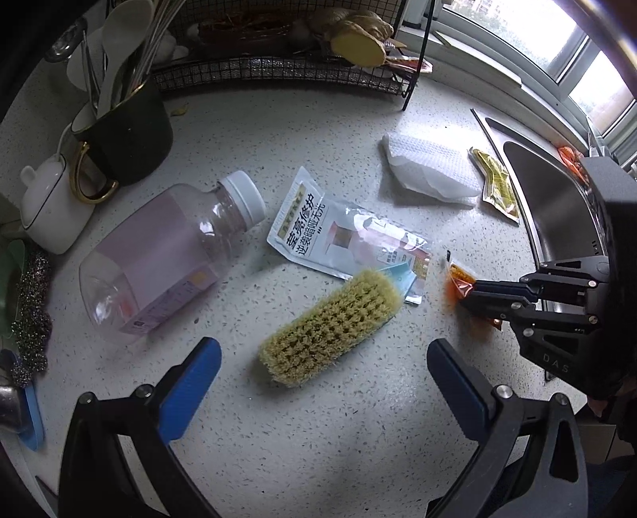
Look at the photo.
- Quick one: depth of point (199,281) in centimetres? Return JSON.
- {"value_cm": 13.1}
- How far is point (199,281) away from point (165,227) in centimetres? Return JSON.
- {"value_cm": 3.8}
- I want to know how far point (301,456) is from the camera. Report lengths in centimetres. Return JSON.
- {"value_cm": 12.9}
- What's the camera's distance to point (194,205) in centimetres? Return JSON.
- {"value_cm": 12.6}
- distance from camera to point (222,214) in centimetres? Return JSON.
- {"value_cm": 13.2}
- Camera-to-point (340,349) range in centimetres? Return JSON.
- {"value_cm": 13.1}
